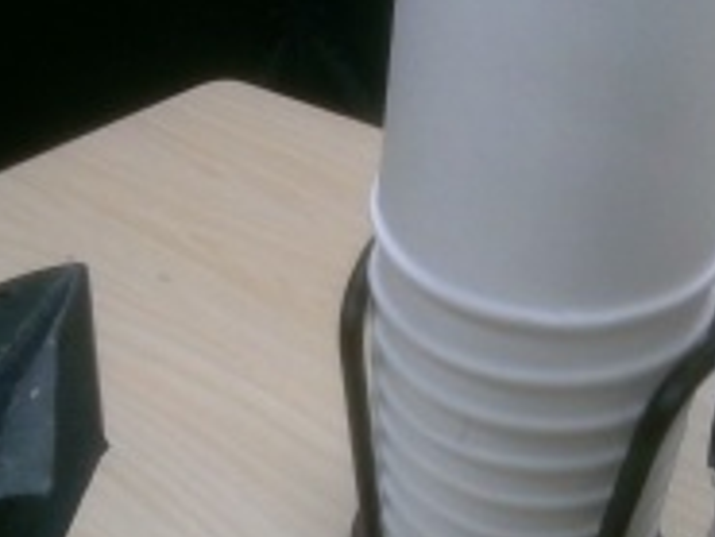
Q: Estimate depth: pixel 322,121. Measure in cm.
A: 57.9 cm
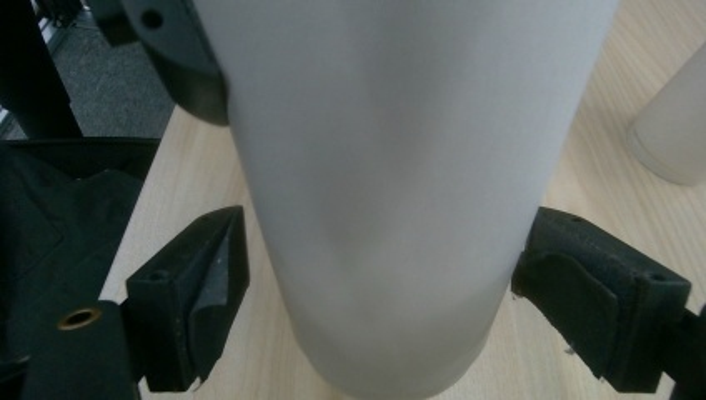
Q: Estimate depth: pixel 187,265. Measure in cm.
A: 6.7 cm
